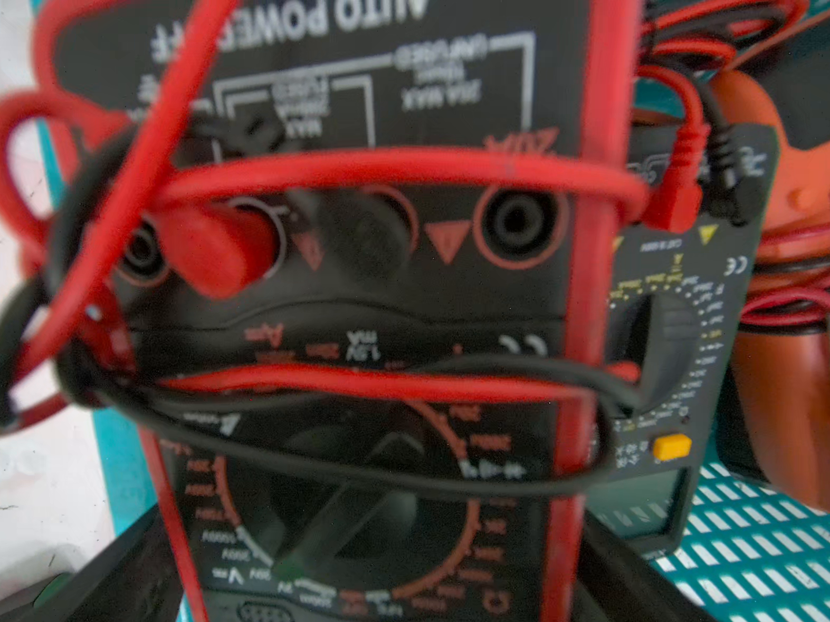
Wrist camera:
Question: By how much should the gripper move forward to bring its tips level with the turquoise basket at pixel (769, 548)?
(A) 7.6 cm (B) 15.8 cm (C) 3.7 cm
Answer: C

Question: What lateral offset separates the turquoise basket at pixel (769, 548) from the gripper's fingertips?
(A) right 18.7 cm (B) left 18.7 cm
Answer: A

